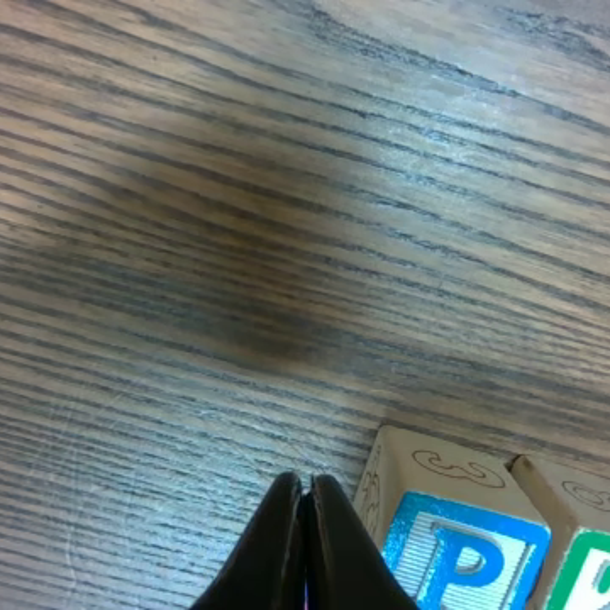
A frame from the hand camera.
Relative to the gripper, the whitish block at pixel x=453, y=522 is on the right.
